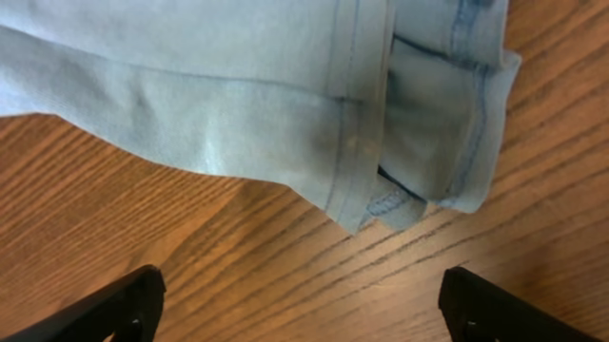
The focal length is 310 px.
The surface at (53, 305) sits 0.206 m from the camera.
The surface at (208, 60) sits 0.109 m from the camera.
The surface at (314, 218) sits 0.146 m from the camera.
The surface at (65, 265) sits 0.189 m from the camera.
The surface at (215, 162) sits 0.123 m from the camera.
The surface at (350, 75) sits 0.107 m from the camera.
